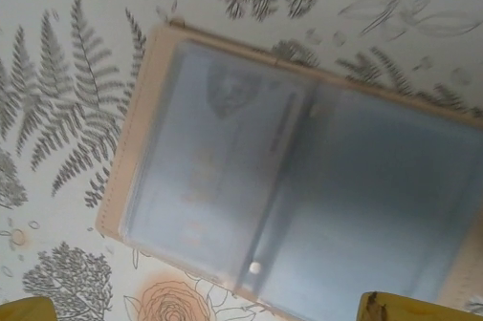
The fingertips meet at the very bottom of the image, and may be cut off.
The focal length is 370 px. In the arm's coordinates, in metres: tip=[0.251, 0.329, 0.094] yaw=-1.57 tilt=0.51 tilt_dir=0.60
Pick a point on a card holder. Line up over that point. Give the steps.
Card holder: at (300, 189)
Spot straight below the gripper: (254, 249)
Offset right in the image ≈ 0.020 m
Offset up in the image ≈ 0.026 m
Image right, in the arm's axes = (cos(yaw), sin(yaw)) = (cos(-1.57), sin(-1.57)) = (0.001, -1.000)
Image up, in the arm's axes = (-sin(yaw), cos(yaw)) = (1.000, 0.001)
Move = offset right × image right + offset up × image up = 0.020 × (0.001, -1.000) + 0.026 × (1.000, 0.001) = (0.026, -0.020) m
Goal = tip + move = (0.251, 0.329) + (0.026, -0.020) = (0.277, 0.309) m
Length of the move = √(0.026² + (-0.020)²) = 0.033 m
Already lined up (within 0.02 m)? 0.033 ≥ 0.02, so no
